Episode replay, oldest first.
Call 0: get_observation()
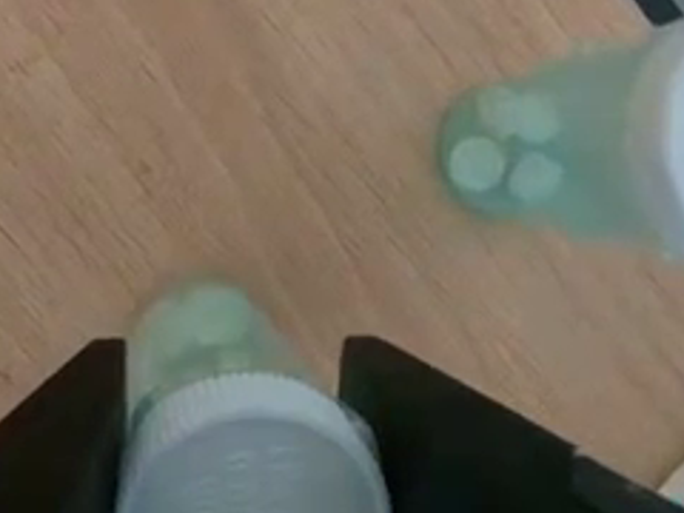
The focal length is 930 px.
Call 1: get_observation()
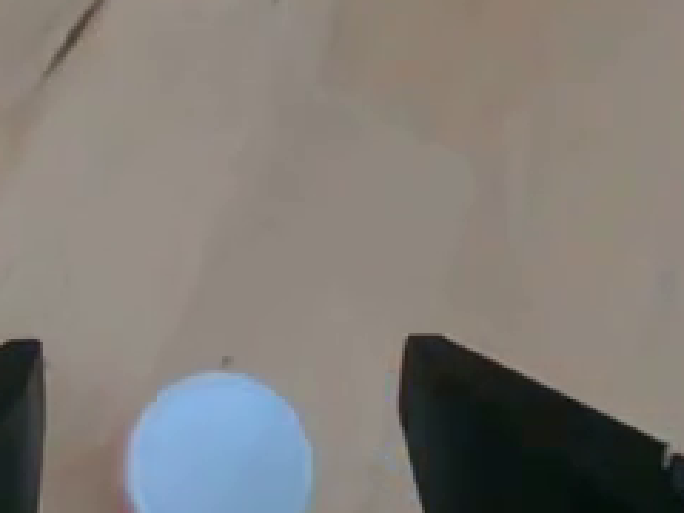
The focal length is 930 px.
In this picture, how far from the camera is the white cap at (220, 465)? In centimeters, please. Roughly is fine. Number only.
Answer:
13
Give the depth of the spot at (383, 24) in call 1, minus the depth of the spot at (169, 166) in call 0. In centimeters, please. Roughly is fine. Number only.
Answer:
9
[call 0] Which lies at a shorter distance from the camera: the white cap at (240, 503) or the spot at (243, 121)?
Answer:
white cap at (240, 503)
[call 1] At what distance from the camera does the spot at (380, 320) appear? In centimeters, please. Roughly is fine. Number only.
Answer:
21
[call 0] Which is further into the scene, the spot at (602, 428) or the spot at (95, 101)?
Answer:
spot at (602, 428)
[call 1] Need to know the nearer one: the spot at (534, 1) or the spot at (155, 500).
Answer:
spot at (155, 500)
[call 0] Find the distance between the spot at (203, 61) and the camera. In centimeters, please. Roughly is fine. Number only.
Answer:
14
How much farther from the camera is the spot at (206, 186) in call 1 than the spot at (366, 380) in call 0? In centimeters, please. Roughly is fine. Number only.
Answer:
10
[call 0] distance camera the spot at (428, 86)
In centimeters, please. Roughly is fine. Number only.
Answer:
15
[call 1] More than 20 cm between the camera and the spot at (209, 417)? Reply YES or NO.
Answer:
NO
